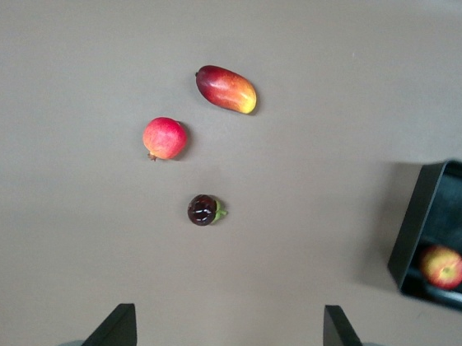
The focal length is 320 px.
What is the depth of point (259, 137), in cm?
63.0
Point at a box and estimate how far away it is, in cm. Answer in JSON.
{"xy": [417, 223], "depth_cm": 53.7}
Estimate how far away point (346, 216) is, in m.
0.631
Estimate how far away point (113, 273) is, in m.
0.712
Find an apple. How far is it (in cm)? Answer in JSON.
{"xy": [444, 267], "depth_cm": 56.0}
